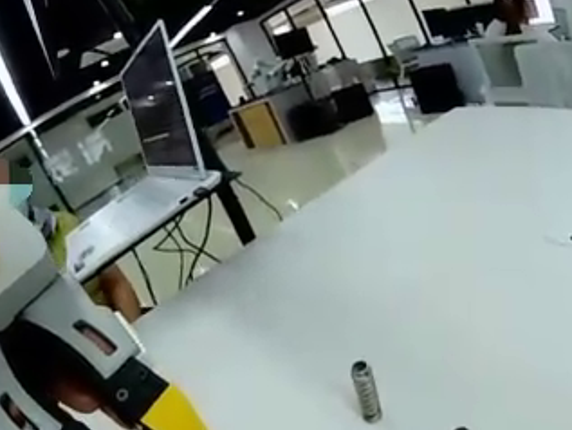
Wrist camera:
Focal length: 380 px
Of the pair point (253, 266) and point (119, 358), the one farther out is point (253, 266).
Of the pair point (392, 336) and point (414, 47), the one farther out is point (414, 47).
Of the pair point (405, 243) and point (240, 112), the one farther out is point (240, 112).
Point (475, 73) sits 375.2 centimeters from the camera.
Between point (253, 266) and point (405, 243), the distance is 23.4 centimeters.
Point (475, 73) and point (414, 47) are 146.6 centimeters apart.
